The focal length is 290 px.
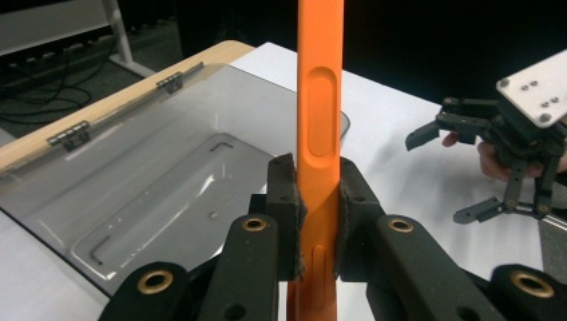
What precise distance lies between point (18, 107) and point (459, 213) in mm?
1824

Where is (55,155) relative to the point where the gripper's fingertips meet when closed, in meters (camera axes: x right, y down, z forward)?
(-0.184, -0.011, 0.107)

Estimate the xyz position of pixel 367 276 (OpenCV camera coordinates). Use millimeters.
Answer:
(24, 33, 82)

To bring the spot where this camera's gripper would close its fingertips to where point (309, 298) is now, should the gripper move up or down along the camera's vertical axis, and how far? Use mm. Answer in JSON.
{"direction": "down", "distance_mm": 35}

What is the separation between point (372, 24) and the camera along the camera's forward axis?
620 mm

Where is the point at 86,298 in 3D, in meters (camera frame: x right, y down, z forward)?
(-0.158, 0.111, 0.231)

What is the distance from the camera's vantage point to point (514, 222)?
0.34 meters

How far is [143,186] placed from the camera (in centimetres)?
31.3

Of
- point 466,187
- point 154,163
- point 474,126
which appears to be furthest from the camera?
point 466,187

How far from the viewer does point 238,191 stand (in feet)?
1.06

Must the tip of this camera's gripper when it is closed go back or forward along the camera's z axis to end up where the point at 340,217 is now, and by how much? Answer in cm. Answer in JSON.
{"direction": "back", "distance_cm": 2.8}

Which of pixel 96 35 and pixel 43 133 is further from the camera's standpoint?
pixel 96 35

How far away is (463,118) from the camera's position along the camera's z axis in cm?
31.4

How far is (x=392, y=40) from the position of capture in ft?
2.04

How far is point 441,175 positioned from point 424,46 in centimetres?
35.1

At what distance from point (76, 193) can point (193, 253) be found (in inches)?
5.63

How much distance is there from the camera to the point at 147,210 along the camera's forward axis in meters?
0.29

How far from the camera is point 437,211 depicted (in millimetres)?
336

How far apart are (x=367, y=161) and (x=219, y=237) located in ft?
0.70

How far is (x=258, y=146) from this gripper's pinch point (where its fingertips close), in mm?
268

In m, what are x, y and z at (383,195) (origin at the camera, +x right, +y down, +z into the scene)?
(0.118, 0.042, 0.344)

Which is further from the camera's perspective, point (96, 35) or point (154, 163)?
point (96, 35)

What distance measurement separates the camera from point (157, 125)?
0.34 metres

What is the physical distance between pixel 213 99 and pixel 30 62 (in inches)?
74.67

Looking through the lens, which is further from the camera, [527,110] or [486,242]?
[486,242]

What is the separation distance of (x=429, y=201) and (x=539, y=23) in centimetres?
43.0

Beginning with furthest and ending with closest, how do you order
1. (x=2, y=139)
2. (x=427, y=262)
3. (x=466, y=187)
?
(x=2, y=139) → (x=466, y=187) → (x=427, y=262)
